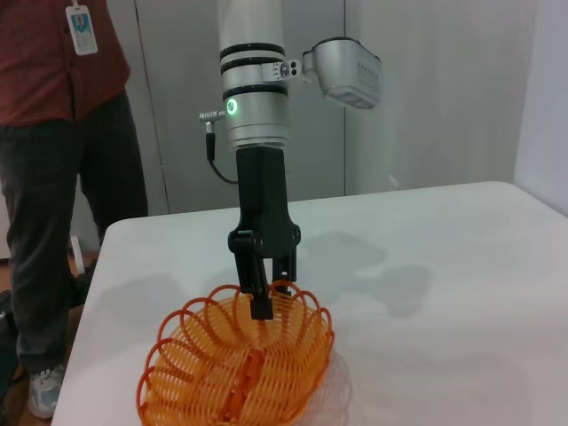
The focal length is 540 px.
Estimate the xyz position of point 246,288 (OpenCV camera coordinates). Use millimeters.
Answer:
(-37, 63, 458)

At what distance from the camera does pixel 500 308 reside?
1.778ft

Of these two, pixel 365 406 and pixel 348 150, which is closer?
pixel 365 406

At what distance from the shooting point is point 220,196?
2.04 m

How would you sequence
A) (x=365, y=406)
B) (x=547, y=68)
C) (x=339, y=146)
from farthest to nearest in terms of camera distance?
(x=339, y=146) → (x=547, y=68) → (x=365, y=406)

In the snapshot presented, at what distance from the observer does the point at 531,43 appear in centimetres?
77.1

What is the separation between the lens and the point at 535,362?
467mm

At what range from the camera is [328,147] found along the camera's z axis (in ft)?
6.79

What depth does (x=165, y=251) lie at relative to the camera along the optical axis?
65.7 centimetres

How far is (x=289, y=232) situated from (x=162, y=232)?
284 millimetres

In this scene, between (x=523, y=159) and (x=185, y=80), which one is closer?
(x=523, y=159)

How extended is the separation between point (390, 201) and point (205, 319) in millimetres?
406

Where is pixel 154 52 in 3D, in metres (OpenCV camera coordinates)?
(-0.450, -0.540, 1.805)

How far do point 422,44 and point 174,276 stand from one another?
0.88 m

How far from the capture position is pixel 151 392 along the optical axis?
15.89 inches

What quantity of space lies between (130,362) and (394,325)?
245 millimetres

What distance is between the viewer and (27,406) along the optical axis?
5.021 ft

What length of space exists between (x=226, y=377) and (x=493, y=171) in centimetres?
69.8

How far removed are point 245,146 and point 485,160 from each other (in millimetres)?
674

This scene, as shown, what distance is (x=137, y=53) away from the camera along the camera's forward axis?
1.80 meters

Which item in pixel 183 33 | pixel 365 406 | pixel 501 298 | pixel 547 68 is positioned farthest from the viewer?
pixel 183 33

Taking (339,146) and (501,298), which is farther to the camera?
(339,146)

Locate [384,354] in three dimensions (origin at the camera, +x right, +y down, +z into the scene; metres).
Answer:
(0.084, 0.124, 0.478)
